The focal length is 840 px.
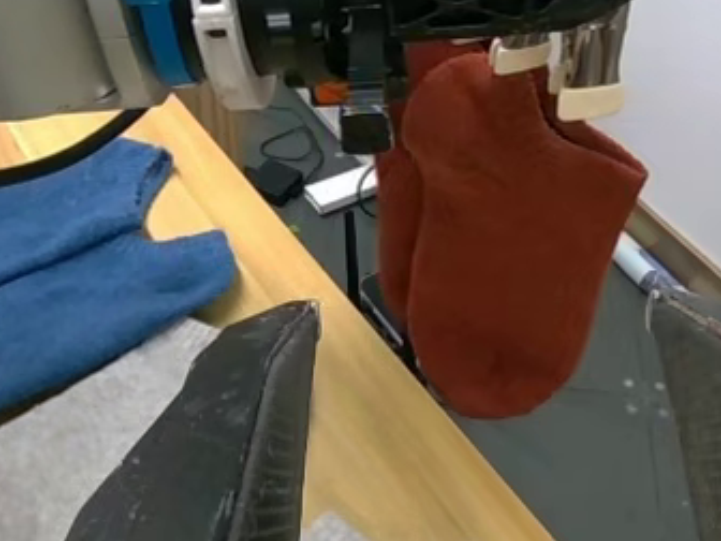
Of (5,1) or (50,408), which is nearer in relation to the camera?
(5,1)

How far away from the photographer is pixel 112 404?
425 mm

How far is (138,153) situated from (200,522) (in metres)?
0.519

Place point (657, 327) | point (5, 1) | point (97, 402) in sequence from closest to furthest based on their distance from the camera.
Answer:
point (657, 327) → point (5, 1) → point (97, 402)

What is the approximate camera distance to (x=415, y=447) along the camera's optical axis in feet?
1.387

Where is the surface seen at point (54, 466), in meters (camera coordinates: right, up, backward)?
(-0.141, -0.091, -0.404)

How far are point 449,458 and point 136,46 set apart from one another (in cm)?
25.8

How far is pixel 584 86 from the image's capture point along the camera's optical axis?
0.280 meters

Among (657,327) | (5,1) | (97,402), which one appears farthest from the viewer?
(97,402)

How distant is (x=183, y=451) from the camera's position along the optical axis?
0.236 feet

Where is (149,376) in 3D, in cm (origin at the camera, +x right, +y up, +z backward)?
(-10.6, -5.3, -43.6)

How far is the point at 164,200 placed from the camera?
1.787ft

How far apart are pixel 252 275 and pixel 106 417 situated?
4.62 inches

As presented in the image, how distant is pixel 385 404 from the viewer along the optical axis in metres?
0.438

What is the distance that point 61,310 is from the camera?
46.5 cm

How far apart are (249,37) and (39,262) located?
0.304 m

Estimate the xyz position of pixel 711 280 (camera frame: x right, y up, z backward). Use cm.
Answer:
(52.7, -1.4, -123.3)

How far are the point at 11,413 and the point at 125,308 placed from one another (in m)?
0.075

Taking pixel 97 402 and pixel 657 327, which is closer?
pixel 657 327

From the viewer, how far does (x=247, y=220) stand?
0.529 meters

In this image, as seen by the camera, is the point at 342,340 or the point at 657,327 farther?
the point at 342,340

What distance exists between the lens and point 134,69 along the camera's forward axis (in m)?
0.248

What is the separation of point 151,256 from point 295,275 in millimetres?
83
